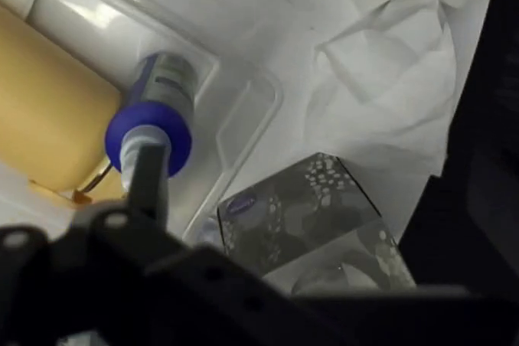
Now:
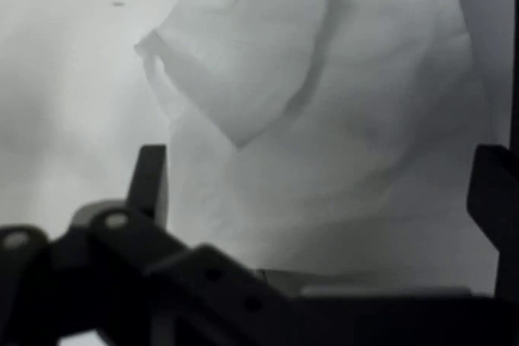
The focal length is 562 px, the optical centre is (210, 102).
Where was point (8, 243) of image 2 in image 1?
on the gripper
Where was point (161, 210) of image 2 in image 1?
on the gripper
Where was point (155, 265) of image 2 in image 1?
on the gripper
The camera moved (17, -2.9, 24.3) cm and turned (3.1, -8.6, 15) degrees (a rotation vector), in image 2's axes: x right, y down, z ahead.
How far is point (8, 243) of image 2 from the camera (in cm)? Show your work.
Same point in image 1: it moves with the camera, so can't triangulate
Depth ~ 10.6 cm
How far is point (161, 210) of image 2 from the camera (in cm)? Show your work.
Same point in image 1: it moves with the camera, so can't triangulate
Depth ~ 13.7 cm
